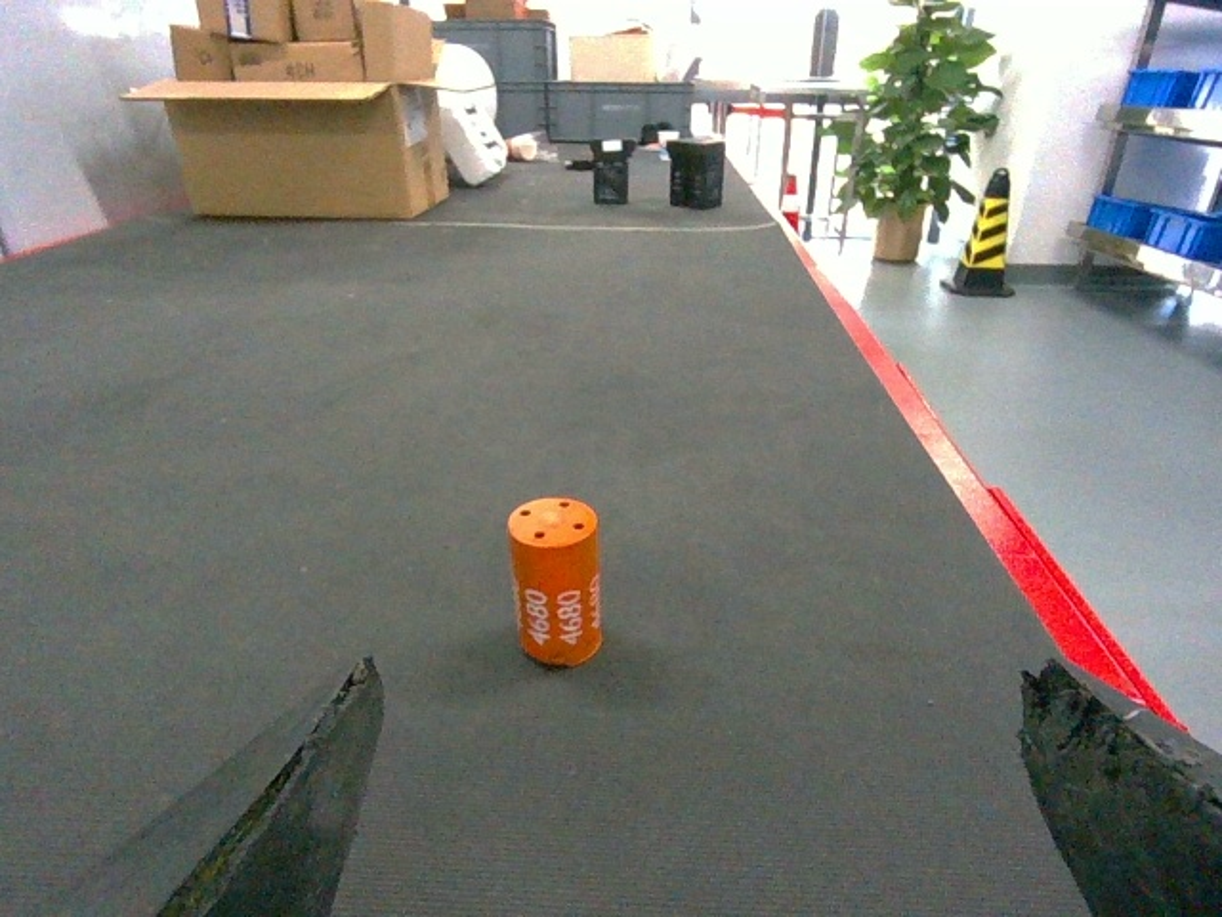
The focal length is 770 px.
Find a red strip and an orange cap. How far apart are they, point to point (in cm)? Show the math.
Red strip: at (1083, 639), depth ≈ 41.6 cm
Orange cap: at (554, 530), depth ≈ 36.8 cm
Gap in the image plane ≈ 29.3 cm
Depth gap = 41.6 - 36.8 = 4.8 cm
Straight-line distance = √(gap in the image plane² + depth gap²) = √(29.3² + 4.8²) = 29.7 cm
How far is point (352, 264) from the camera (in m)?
1.169
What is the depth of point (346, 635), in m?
0.417
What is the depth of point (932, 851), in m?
0.304
